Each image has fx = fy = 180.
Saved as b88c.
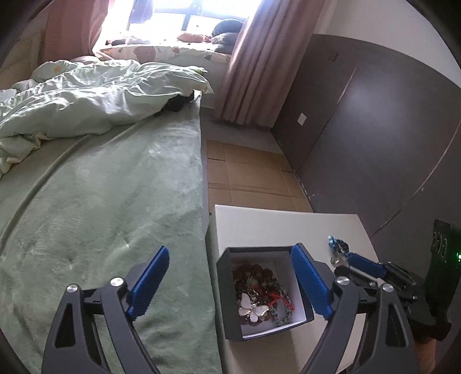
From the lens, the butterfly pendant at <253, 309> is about 0.19 metres away.
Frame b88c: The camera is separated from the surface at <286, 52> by 1.07 metres.
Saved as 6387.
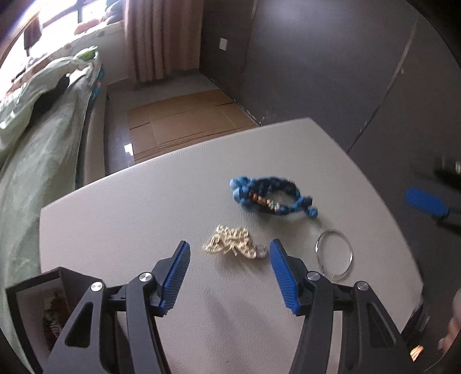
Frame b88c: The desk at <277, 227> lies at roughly 0.33 metres from the camera.
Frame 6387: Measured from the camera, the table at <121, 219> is 0.15 metres away.
